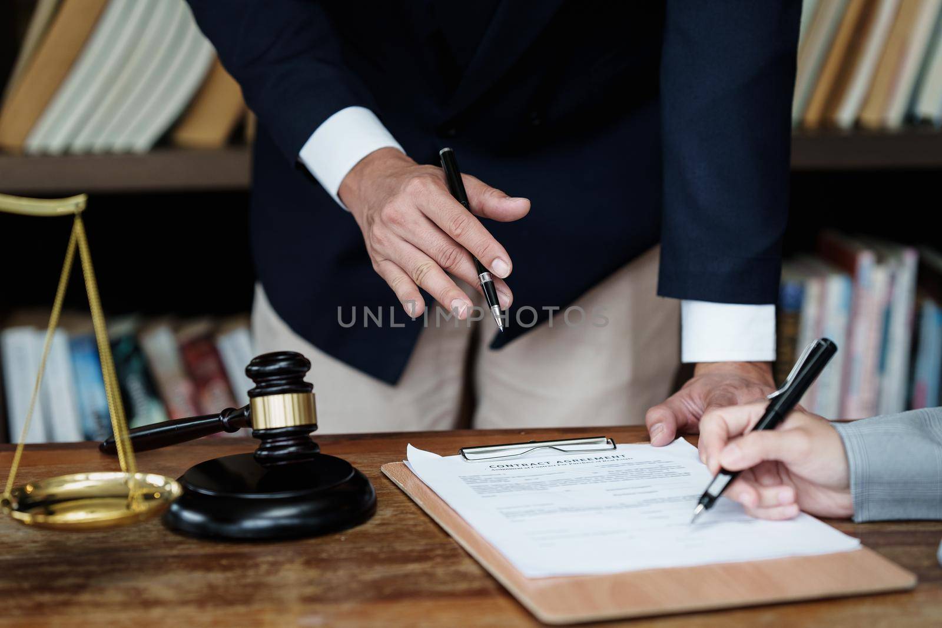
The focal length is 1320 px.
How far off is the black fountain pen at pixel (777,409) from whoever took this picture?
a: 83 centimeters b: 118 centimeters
a
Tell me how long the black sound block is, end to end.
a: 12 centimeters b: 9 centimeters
a
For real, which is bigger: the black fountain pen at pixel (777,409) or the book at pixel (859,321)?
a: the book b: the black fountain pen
a
